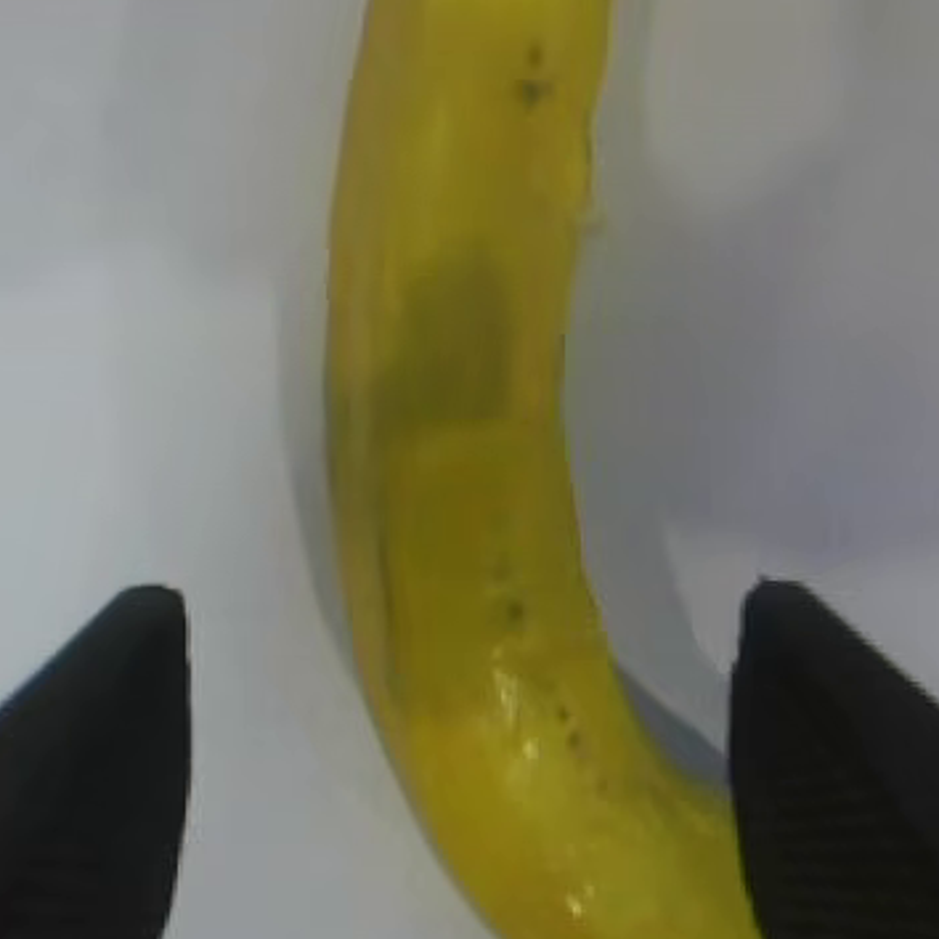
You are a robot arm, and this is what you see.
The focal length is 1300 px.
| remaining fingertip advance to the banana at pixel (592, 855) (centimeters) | 4 |
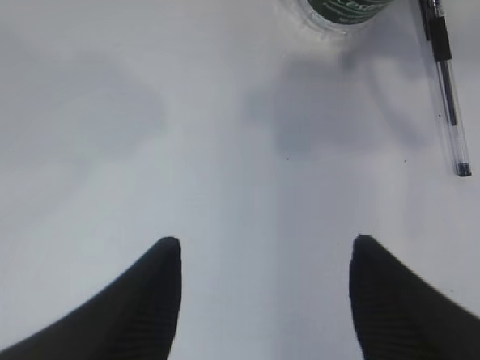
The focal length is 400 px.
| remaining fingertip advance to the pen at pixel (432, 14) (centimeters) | 19 |
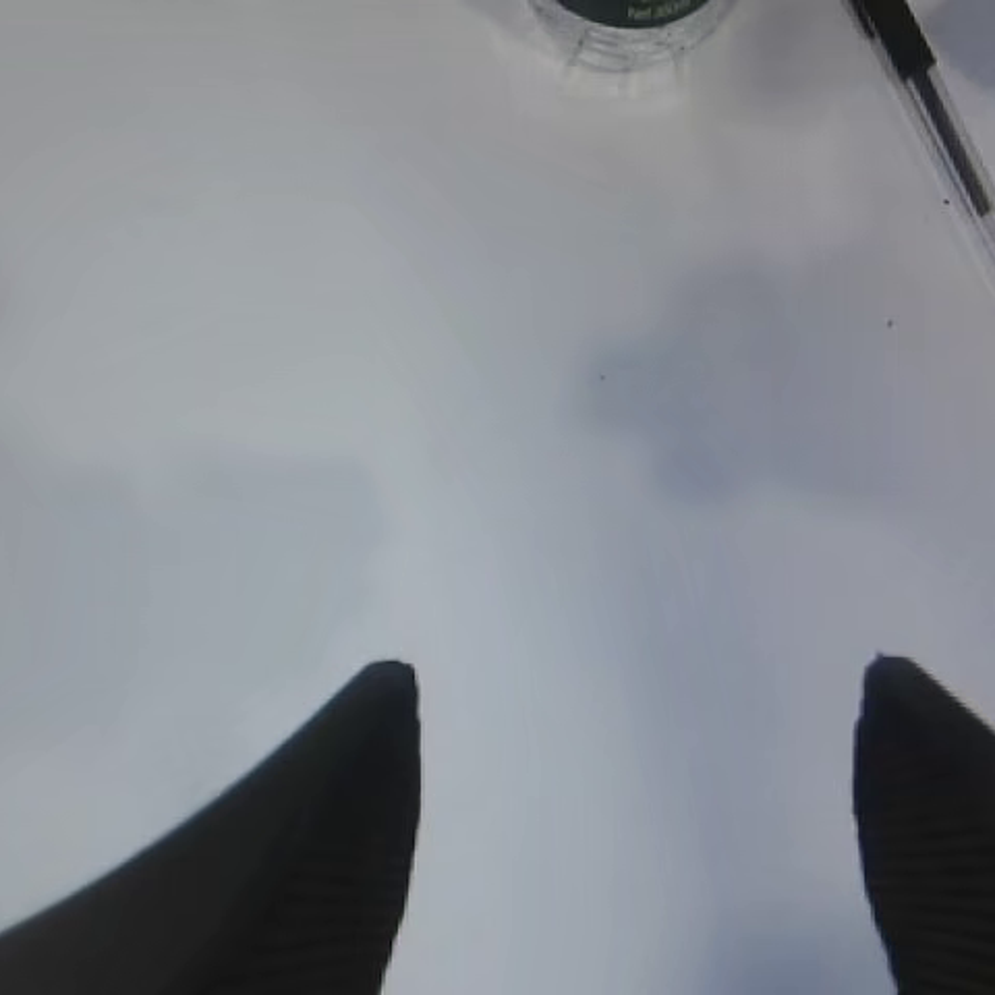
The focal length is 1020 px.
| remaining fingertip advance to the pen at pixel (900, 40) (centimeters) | 22 |
